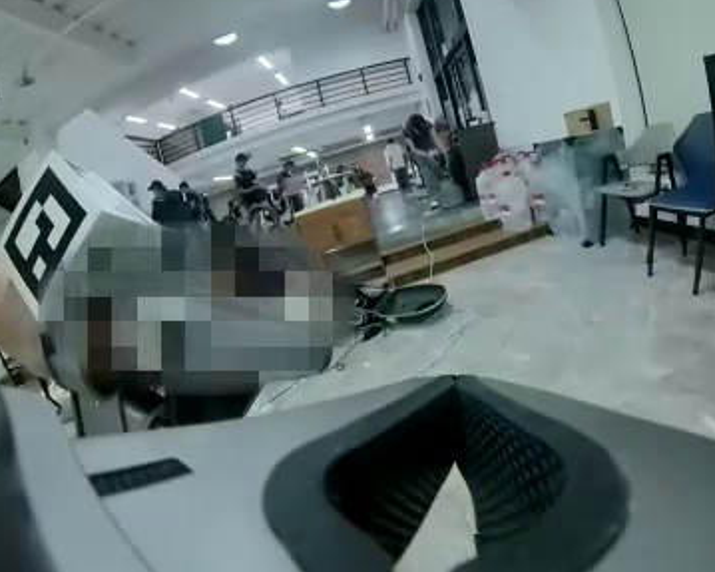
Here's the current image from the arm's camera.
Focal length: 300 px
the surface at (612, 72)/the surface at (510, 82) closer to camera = the surface at (612, 72)
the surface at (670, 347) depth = 2.4 feet
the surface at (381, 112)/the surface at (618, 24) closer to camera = the surface at (618, 24)
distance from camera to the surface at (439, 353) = 4.7 feet
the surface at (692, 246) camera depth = 3.5 feet
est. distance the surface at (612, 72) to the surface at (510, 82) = 5.3 feet
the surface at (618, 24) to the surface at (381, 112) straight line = 12.4 feet
